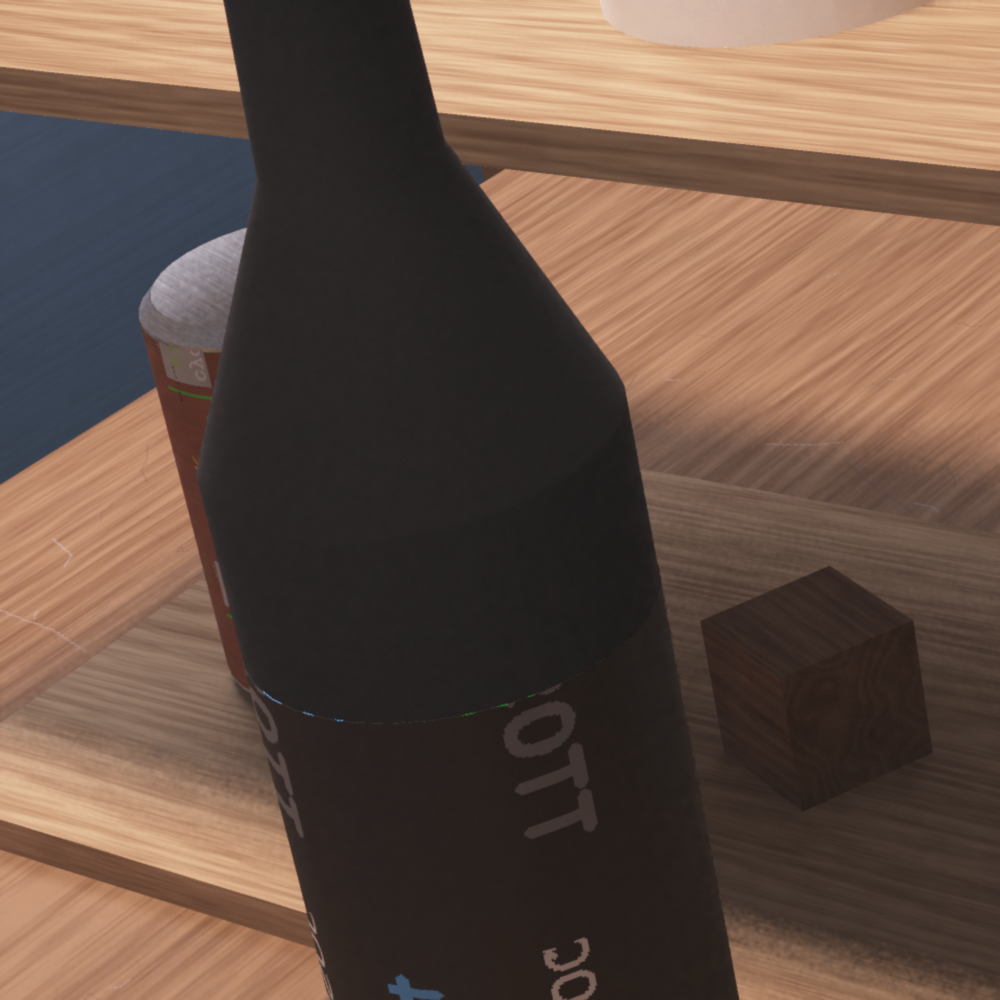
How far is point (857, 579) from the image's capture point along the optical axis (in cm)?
86.5

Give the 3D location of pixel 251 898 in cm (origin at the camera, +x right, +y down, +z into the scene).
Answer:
(-5.8, 9.4, 78.5)

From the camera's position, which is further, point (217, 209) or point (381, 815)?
point (217, 209)

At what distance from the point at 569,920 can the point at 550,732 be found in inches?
1.48

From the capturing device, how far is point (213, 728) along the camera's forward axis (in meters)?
0.858

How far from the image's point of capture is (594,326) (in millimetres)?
1061

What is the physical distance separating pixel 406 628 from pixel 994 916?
21.9 cm

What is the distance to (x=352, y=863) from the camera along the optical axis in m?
0.584

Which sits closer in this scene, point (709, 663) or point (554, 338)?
point (554, 338)

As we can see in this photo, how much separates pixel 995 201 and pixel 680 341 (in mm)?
486

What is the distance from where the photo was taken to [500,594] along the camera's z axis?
554 millimetres

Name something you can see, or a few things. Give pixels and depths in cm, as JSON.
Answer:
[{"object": "cube", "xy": [817, 687], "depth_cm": 76.2}]

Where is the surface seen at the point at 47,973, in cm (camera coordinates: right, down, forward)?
(-10.7, 11.2, 79.0)

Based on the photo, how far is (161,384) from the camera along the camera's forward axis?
2.719ft

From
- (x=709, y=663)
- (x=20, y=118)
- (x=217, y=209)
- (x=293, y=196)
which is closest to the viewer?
(x=293, y=196)

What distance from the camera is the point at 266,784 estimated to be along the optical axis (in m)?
0.828

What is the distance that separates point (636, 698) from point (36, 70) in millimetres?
205

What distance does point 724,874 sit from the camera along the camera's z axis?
0.756 metres
